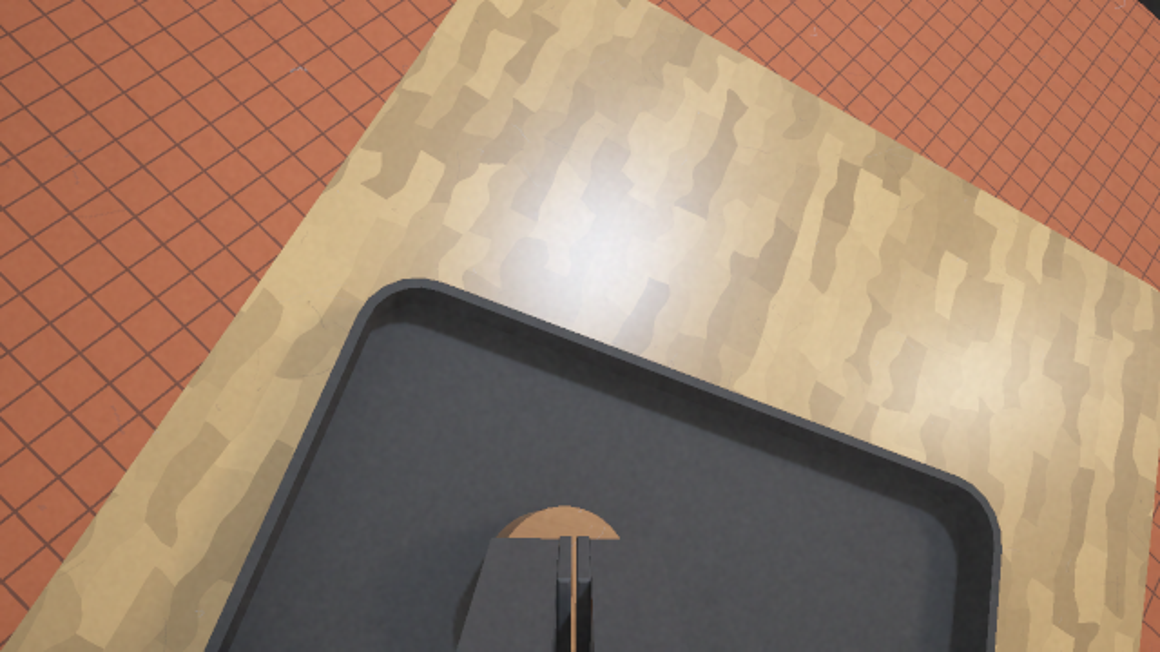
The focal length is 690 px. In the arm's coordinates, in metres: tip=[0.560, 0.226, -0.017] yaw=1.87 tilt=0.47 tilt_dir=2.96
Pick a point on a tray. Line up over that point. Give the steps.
Tray: pixel (620, 444)
Spot straight below the gripper: (540, 582)
Gap right in the picture ≈ 0.028 m
Gap up in the picture ≈ 0.037 m
Picture right, in the arm's axes = (cos(yaw), sin(yaw)) = (cos(1.87), sin(1.87)) = (-0.295, 0.956)
Picture up, in the arm's axes = (-sin(yaw), cos(yaw)) = (-0.956, -0.295)
Move = gap right × picture right + gap up × picture up = 0.028 × (-0.295, 0.956) + 0.037 × (-0.956, -0.295) = (-0.044, 0.016) m
Target = tip + move = (0.560, 0.226) + (-0.044, 0.016) = (0.516, 0.242) m
Length of the move = √((-0.044)² + 0.016²) = 0.047 m
Lined up before the move (within 0.02 m)? 0.047 ≥ 0.02, so no
